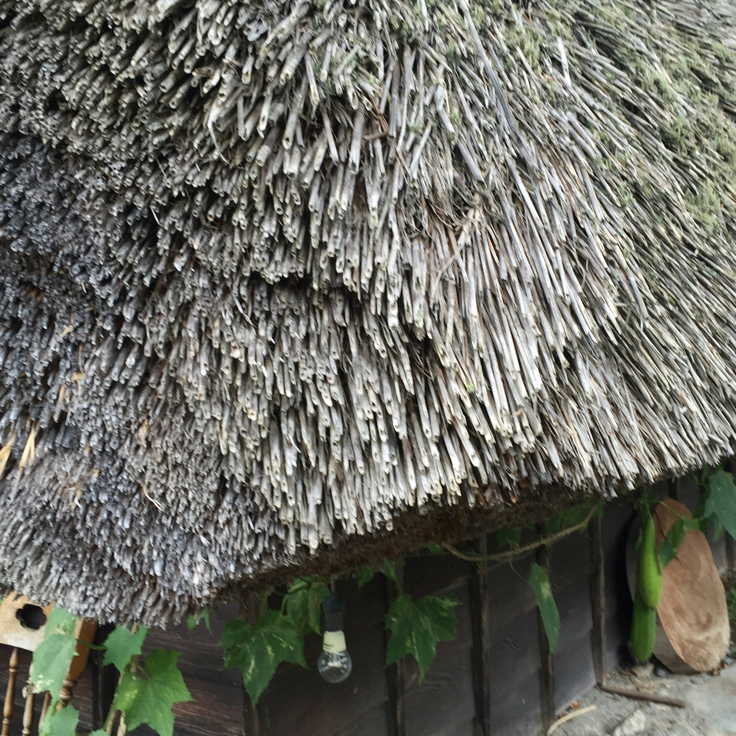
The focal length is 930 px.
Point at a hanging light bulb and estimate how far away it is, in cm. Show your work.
Pixel: (334, 643)
Opposite edges: (331, 592), (335, 683)
Apparent span = sqrt((335 - 331)^2 + (683 - 592)^2) = 91 px
True span: about 15.8 cm
Distance = focal length * true span / apparent span = 930 * 15.8 / 91 = 161.5 cm
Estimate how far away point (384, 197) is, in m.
1.176
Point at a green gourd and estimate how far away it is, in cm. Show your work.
Pixel: (648, 565)
Opposite edges: (646, 509), (651, 607)
Apparent span = sqrt((651 - 646)^2 + (607 - 509)^2) = 98 px
True span: about 28.5 cm
Distance = focal length * true span / apparent span = 930 * 28.5 / 98 = 270.5 cm
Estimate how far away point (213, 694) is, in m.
1.622
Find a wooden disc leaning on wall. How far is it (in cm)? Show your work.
Pixel: (690, 600)
Opposite edges: (677, 500), (698, 671)
Apparent span = sqrt((698 - 677)^2 + (671 - 500)^2) = 172 px
True span: about 52.6 cm
Distance = focal length * true span / apparent span = 930 * 52.6 / 172 = 284.4 cm
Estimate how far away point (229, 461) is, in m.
1.171
